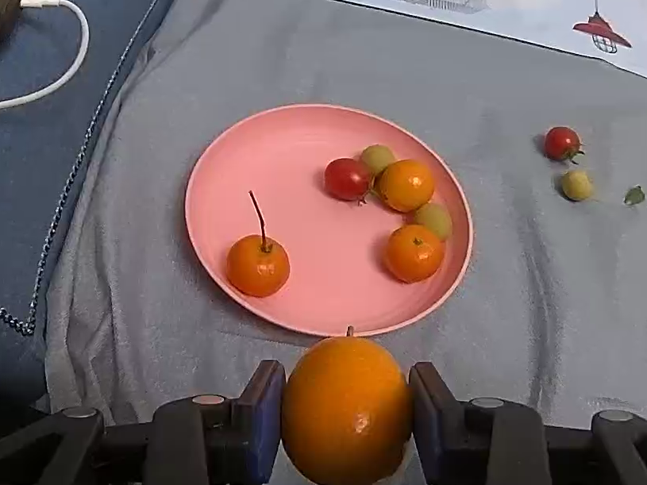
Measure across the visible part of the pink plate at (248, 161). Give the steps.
True span ≈ 19.9 cm
Opposite edges: (186, 220), (473, 220)
Apparent span = 473 − 186 = 287 px
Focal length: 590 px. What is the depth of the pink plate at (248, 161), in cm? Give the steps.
Distance = focal length × true span / apparent span = 590 × 19.9 / 287 = 40.9 cm
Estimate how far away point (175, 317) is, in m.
0.354
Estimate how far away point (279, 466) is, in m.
0.323
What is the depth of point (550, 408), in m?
0.358
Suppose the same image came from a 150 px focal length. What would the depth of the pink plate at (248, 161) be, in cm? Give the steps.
Distance = focal length × true span / apparent span = 150 × 19.9 / 287 = 10.4 cm
